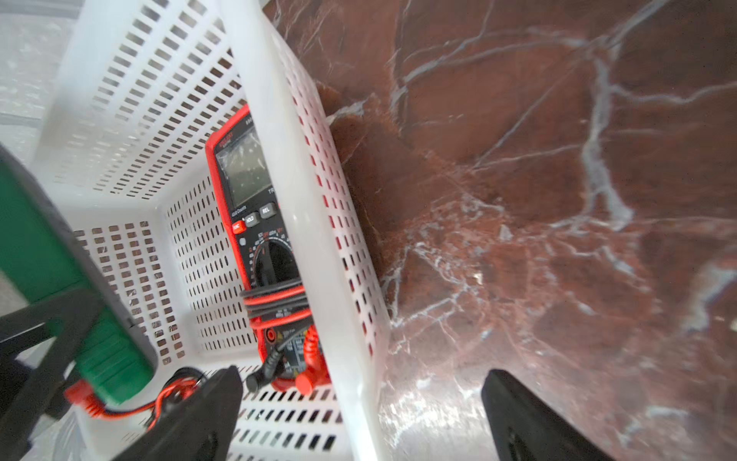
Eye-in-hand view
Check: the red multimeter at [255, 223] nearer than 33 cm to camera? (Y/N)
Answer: Y
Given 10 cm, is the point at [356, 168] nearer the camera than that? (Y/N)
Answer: N
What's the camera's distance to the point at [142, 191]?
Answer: It's roughly 29.0 cm from the lens.
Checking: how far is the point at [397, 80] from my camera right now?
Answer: Estimated at 17.1 cm.
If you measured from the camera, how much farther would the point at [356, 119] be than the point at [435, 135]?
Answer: The point at [356, 119] is farther by 2.5 cm.
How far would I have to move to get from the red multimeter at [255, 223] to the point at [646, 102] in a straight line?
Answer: The distance is about 20.8 cm.
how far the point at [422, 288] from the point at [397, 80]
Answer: About 13.1 cm apart.
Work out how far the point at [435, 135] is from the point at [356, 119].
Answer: I get 5.9 cm.
